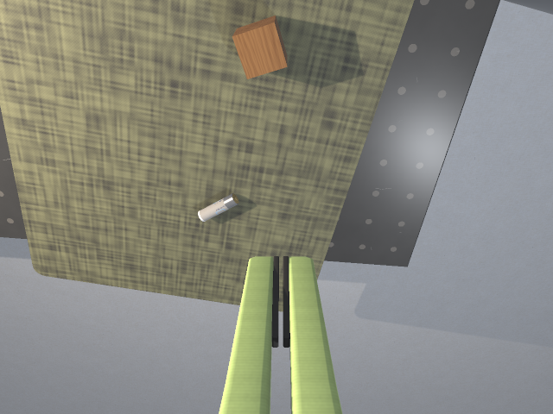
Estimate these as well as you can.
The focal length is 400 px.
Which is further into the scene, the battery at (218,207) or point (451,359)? point (451,359)
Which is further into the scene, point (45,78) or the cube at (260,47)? point (45,78)
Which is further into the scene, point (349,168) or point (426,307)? point (426,307)
